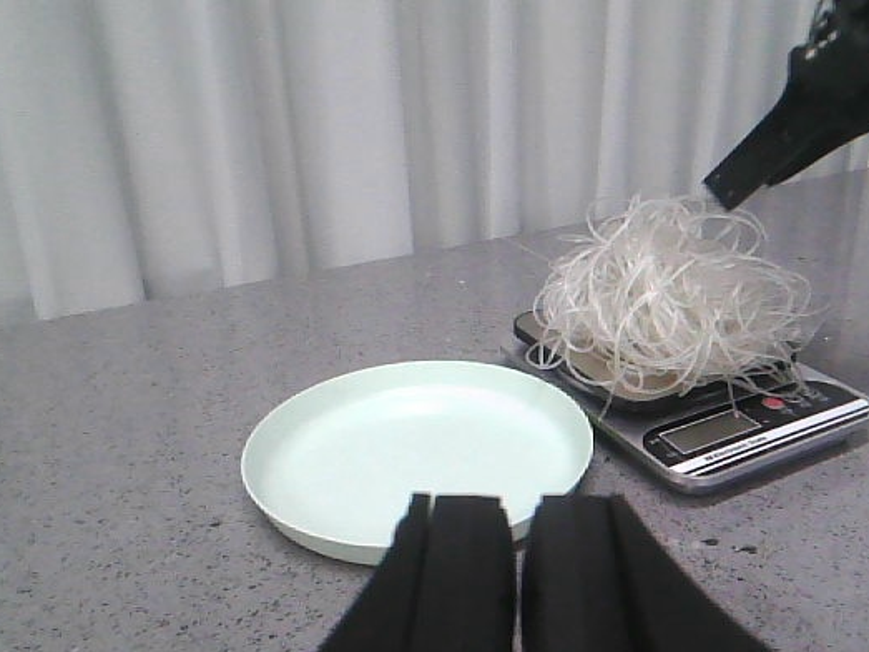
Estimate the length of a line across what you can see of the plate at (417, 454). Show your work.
Real span ~ 17.8 cm
Opposite edges: (247, 489), (588, 426)
Span in pixels = sqrt((588 - 247)**2 + (489 - 426)**2) = 347 px
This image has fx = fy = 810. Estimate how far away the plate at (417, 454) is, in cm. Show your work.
Distance from the camera = focal length * real span / span in pixels = 810 * 17.8 / 347 = 41.6 cm
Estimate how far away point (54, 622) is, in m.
0.345
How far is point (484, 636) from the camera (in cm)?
8.4
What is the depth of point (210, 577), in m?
0.369
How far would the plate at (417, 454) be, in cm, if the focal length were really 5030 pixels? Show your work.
Distance from the camera = focal length * real span / span in pixels = 5030 * 17.8 / 347 = 258.0 cm
